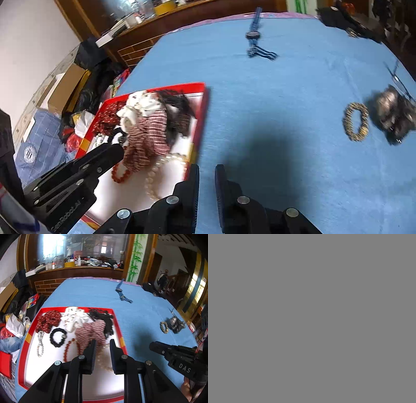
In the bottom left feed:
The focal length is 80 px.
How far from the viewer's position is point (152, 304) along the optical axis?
417 mm

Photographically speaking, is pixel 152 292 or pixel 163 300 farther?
pixel 152 292

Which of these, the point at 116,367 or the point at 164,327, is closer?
the point at 116,367

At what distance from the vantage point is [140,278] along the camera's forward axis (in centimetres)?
80.7

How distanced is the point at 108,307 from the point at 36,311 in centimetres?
78.8

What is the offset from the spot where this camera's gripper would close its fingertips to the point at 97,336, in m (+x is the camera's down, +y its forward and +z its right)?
(0.001, 0.055, -0.014)

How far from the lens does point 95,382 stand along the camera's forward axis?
13.3 cm

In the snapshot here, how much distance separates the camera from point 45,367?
12.7cm

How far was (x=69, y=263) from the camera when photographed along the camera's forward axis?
1.816 feet

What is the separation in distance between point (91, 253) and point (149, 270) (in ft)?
2.17

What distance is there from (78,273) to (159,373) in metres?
0.83

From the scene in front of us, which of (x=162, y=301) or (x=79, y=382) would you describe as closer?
(x=79, y=382)

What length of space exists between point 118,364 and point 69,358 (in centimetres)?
13.7

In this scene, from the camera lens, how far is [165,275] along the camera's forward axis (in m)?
1.77

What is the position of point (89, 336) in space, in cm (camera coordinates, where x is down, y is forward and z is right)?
(3.4, 17.8, -3.1)

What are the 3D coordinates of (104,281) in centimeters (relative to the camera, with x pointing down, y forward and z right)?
(-30.1, 55.1, 0.4)

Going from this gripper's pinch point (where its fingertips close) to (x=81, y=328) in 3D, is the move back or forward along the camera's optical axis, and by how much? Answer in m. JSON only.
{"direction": "forward", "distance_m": 0.060}

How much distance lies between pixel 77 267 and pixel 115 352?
0.78 m

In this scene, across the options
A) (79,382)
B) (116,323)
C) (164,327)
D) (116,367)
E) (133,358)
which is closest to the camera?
(79,382)

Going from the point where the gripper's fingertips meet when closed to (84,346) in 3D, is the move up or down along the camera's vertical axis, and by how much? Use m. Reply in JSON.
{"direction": "down", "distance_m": 0.020}

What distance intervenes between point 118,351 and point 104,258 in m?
0.86

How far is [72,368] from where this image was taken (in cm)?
5.8

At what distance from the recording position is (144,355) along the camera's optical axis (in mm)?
195

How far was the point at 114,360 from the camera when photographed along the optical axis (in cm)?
7.6

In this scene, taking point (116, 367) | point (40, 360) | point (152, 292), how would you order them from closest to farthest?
point (116, 367) → point (40, 360) → point (152, 292)

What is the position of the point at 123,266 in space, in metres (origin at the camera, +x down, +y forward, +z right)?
(-0.556, 0.653, 0.206)

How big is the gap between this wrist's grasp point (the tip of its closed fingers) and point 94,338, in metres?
0.05
